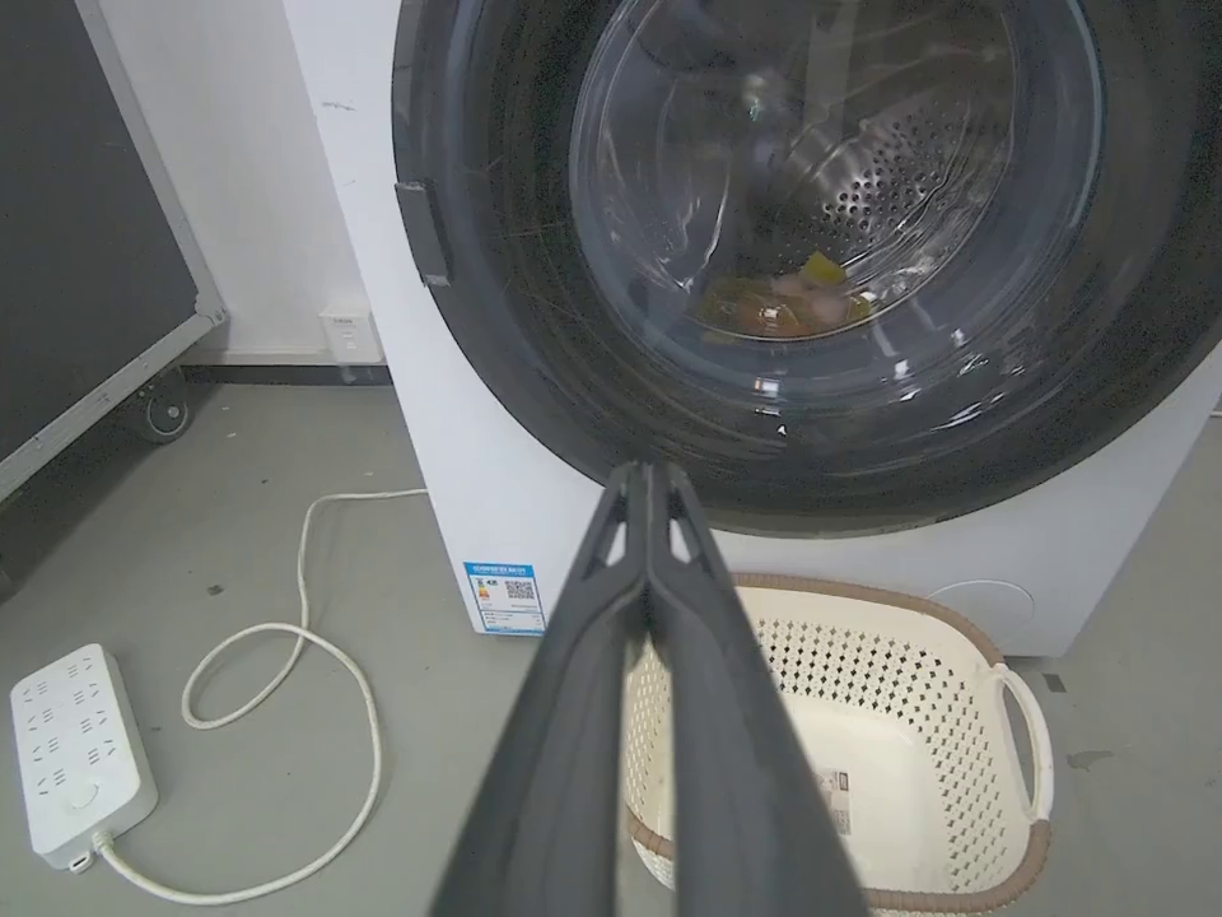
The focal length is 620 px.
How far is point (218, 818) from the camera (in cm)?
55.5
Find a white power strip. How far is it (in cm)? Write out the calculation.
Location: (85, 772)
Edge pixels: (22, 778), (138, 741)
Size in pixels = √((138 - 22)² + (778 - 741)²) = 122 px
Physical size ≈ 11.4 cm
Distance from the camera = focal length · physical size / size in pixels = 620 · 11.4 / 122 = 57.9 cm
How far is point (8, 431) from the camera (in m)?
0.739
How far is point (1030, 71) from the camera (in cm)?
34.6
